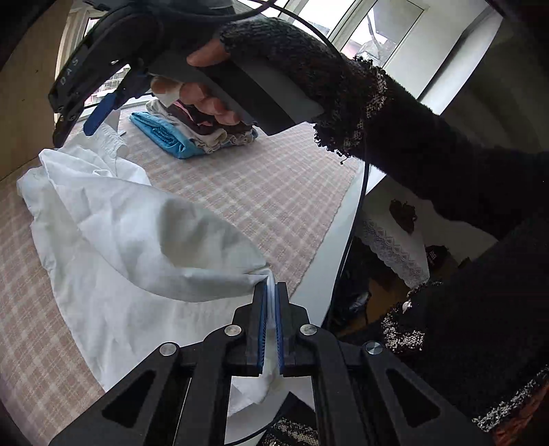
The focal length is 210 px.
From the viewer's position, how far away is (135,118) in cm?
37.5

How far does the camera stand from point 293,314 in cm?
8.7

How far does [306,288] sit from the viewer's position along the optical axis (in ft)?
1.07

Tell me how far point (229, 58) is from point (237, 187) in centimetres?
33.0

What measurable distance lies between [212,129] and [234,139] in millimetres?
83

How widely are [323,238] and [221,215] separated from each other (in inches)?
8.18

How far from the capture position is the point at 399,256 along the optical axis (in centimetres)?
87.0

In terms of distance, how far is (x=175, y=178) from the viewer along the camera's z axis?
1.130 feet

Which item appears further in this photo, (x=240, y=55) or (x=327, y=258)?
(x=327, y=258)

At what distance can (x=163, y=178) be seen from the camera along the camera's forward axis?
33.1 cm

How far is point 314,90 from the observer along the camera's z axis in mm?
87

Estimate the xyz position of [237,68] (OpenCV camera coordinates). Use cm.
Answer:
(-1.7, -7.9, 7.8)

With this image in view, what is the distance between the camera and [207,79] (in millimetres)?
81

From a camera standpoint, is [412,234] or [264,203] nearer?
[264,203]

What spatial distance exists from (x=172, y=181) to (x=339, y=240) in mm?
357

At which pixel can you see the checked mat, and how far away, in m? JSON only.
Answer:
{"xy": [275, 192], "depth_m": 0.445}

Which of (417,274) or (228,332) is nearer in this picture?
(228,332)

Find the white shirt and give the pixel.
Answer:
[137,240]

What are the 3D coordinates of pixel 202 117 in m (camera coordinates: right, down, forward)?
(-0.139, -0.229, 0.361)
